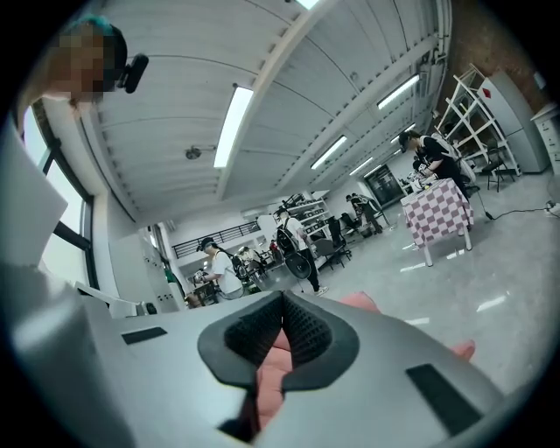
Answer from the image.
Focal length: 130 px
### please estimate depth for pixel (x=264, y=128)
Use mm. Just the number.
2081

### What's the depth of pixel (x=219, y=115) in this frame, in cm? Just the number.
146.2

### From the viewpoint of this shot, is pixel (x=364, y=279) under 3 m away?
Yes

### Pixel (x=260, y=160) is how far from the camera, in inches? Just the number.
113.6

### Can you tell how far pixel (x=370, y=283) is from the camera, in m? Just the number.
1.635

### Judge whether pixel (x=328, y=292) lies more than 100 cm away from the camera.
Yes

